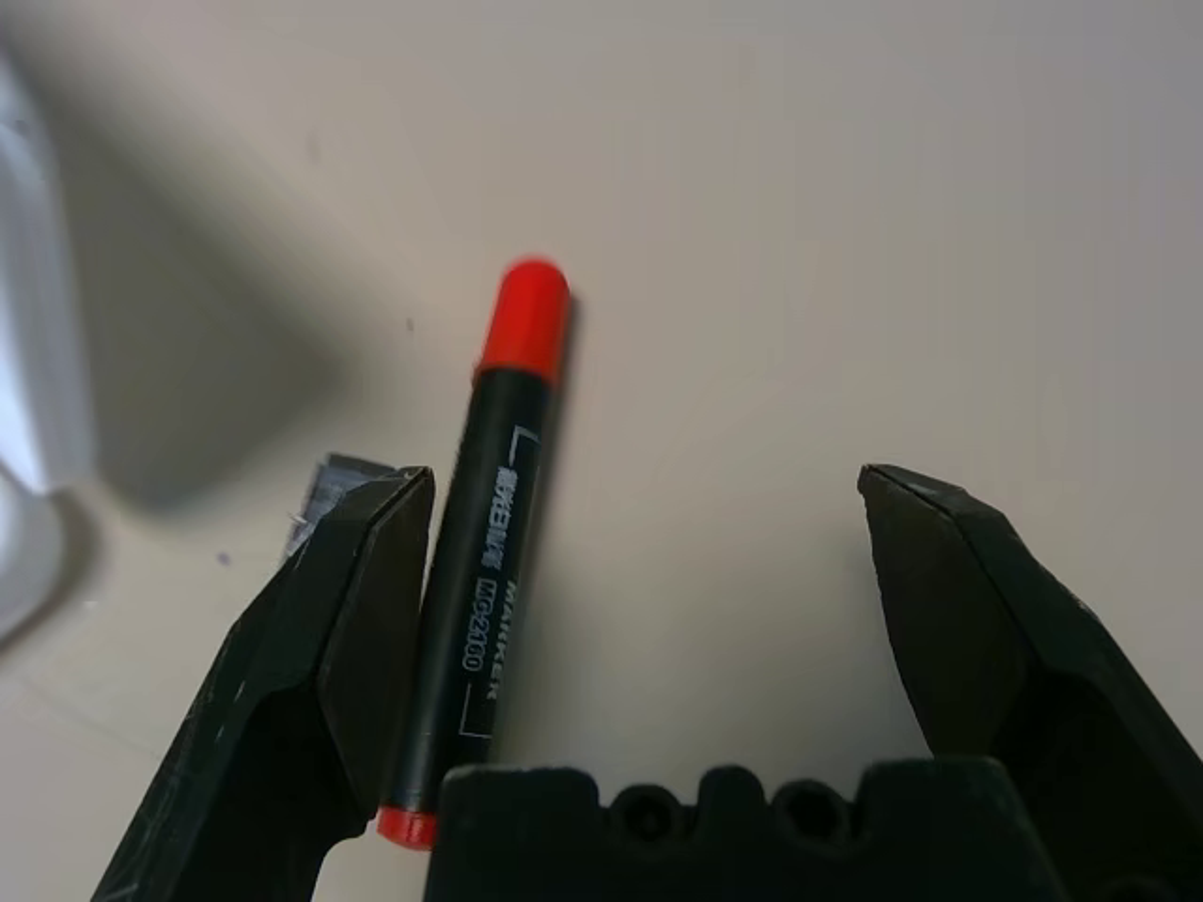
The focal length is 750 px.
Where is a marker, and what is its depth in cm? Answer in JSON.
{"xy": [474, 587], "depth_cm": 13.9}
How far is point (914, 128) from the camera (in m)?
0.219
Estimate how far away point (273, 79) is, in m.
0.207
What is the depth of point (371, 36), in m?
0.216
